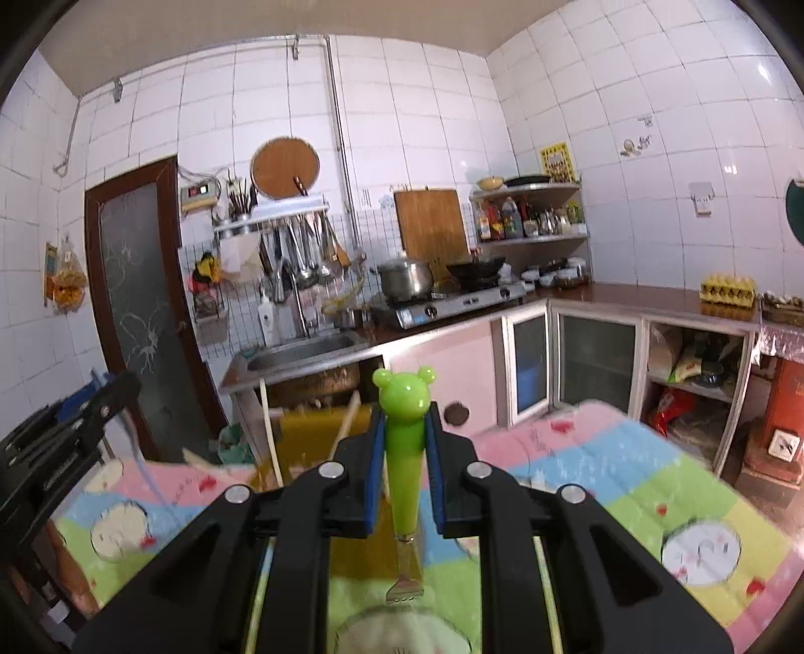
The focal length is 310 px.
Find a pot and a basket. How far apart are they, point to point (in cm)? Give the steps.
Pot: pixel (404, 279), depth ≈ 134.8 cm
Basket: pixel (311, 432), depth ≈ 28.6 cm
Gap across the image ≈ 33.5 cm
Depth gap = 134.8 - 28.6 = 106.2 cm
Straight-line distance = √(gap across the image² + depth gap²) = √(33.5² + 106.2²) = 111.4 cm
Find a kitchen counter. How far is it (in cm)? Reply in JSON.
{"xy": [451, 322], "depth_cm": 128.1}
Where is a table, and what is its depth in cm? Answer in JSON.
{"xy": [628, 483], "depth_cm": 26.4}
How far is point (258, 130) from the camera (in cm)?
129.7
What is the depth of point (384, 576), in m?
0.235
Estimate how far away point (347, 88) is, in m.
1.449
